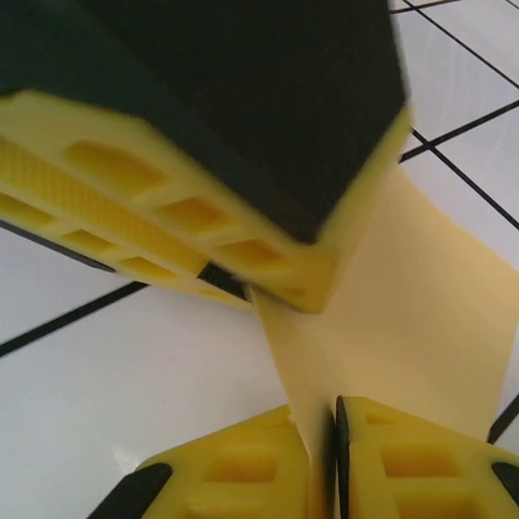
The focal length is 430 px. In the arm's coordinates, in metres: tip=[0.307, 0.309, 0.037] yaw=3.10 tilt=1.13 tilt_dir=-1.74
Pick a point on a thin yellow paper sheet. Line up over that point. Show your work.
Thin yellow paper sheet: pixel (412, 334)
Going straight down, the gripper lands at: (306, 451)
Gap right in the image ≈ 0.034 m
Gap up in the image ≈ 0.038 m
Image right, in the arm's axes = (cos(yaw), sin(yaw)) = (cos(3.10), sin(3.10)) = (-0.999, 0.042)
Image up, in the arm's axes = (-sin(yaw), cos(yaw)) = (-0.042, -0.999)
Move = gap right × image right + gap up × image up = 0.034 × (-0.999, 0.042) + 0.038 × (-0.042, -0.999) = (-0.036, -0.037) m
Goal = tip + move = (0.307, 0.309) + (-0.036, -0.037) = (0.271, 0.272) m
Length of the move = √((-0.036)² + (-0.037)²) = 0.052 m
Lined up before moving (within 0.02 m)? 0.052 ≥ 0.02, so no
